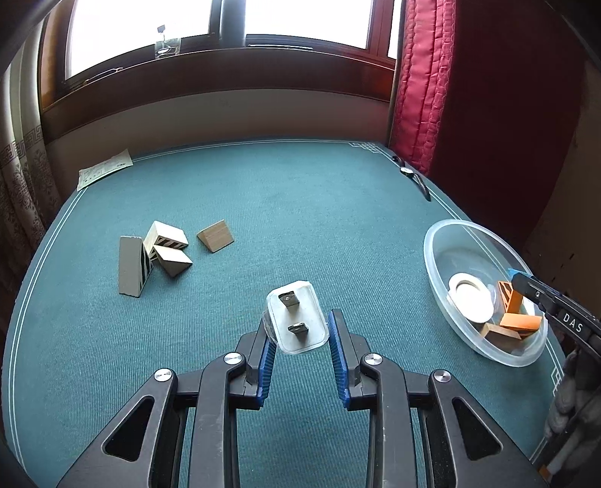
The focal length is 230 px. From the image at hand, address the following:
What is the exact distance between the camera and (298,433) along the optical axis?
0.12m

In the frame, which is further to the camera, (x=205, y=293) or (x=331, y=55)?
(x=331, y=55)

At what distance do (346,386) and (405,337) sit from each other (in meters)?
0.15

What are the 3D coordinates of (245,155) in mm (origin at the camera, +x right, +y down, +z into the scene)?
(-108, -176, 431)

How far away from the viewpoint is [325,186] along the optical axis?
366mm

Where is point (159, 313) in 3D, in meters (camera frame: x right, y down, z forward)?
(-0.130, 0.063, 0.180)

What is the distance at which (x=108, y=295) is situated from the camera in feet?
0.59

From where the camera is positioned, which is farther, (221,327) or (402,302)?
(402,302)

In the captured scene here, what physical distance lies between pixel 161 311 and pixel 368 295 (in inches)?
7.92

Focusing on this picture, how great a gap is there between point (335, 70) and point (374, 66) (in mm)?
128

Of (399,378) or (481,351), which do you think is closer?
(399,378)

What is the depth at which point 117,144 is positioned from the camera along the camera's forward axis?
0.42m

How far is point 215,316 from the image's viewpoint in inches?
7.38

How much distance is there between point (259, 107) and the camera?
0.50 metres

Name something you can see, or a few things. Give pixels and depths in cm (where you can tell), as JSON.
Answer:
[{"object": "table", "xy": [301, 209], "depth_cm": 31.4}, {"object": "watch", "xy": [413, 177], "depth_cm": 44.5}, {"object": "bowl", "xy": [437, 258]}]

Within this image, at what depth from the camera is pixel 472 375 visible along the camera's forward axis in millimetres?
155

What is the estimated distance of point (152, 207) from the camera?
291 mm

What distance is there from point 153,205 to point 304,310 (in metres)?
0.31
